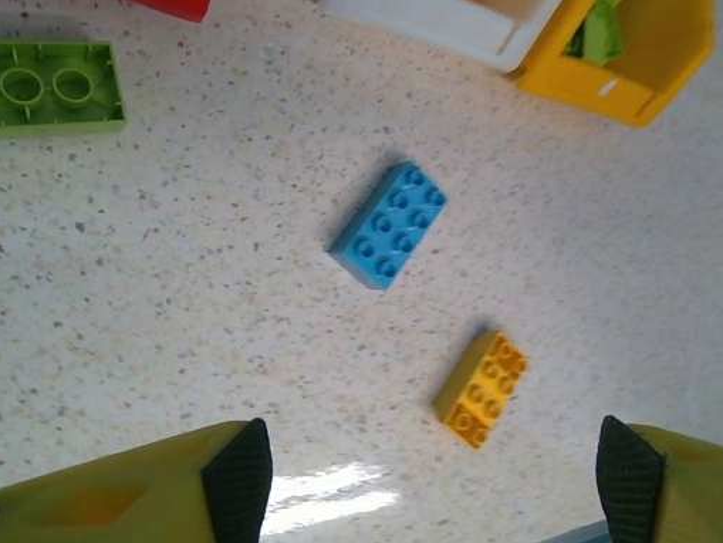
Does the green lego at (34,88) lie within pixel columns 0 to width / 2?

Yes

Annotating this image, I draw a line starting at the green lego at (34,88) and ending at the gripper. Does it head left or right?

Right

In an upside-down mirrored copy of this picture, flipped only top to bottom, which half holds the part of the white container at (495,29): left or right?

Right

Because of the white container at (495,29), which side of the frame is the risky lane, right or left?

Right

